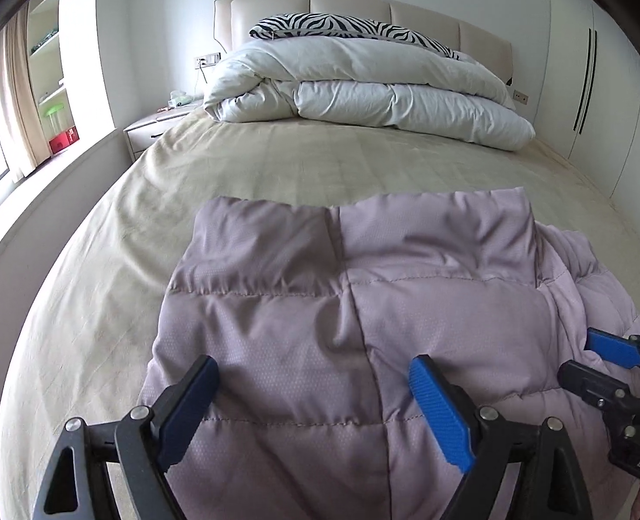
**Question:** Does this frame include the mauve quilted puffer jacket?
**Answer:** yes

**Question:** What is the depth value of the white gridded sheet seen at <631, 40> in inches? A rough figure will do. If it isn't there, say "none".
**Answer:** none

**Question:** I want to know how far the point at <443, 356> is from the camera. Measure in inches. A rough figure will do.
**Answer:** 4

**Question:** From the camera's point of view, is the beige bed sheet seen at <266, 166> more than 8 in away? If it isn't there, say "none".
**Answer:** yes

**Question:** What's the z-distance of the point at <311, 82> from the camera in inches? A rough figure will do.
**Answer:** 23

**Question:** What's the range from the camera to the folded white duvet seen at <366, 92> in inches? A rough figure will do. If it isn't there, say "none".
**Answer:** 22

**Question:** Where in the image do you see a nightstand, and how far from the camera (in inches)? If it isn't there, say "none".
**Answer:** <153, 125>, 43 in

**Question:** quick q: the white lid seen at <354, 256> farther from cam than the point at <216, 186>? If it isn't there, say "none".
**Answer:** none

